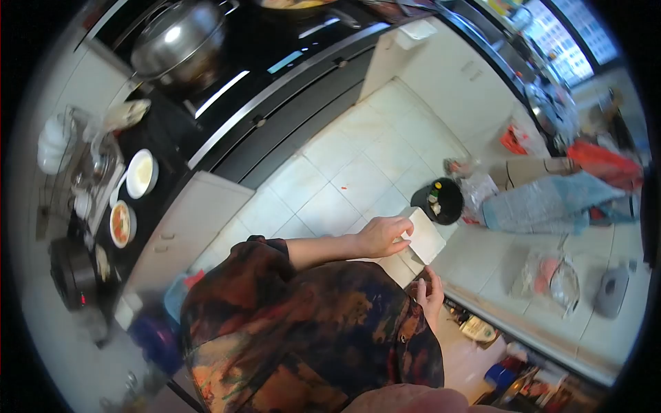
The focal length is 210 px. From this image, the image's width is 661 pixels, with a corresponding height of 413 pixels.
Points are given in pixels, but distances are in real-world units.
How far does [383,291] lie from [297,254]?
0.184 metres

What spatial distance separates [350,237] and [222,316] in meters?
0.296

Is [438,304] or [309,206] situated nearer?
[438,304]

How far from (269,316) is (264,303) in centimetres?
2.4

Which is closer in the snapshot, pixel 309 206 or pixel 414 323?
pixel 414 323

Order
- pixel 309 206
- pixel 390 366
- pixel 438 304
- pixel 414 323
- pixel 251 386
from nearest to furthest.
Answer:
pixel 251 386 → pixel 390 366 → pixel 414 323 → pixel 438 304 → pixel 309 206

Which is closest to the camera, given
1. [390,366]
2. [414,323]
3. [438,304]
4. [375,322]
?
[390,366]

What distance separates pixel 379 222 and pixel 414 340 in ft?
0.761

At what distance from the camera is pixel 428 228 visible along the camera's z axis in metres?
1.107

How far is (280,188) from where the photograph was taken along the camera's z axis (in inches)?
50.53

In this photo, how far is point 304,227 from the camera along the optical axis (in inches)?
51.03

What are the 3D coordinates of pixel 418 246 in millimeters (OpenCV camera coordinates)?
(479, 178, 1124)

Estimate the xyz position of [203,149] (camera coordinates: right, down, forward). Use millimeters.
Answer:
(-379, -190, 513)

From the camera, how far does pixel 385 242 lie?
39.3 centimetres

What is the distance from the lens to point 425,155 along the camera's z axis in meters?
1.324

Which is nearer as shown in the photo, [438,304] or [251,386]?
[251,386]

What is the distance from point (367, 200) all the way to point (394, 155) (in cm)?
35.6

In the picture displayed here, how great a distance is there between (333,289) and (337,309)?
0.029 m

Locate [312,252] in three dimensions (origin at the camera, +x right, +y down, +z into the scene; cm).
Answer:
(-4.0, 7.3, 40.7)

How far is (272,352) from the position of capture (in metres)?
0.154

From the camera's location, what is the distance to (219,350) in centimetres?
13.2

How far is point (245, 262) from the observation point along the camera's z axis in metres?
0.256

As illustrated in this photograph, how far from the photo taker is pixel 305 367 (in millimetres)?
144
